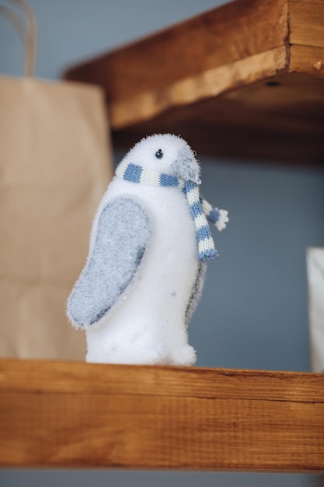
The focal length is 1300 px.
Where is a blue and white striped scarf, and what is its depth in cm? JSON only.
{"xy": [192, 199], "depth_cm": 91.3}
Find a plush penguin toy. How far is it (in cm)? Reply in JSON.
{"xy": [147, 258], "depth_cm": 88.9}
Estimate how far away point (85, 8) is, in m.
1.34
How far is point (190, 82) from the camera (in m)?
1.10
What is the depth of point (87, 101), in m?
1.20
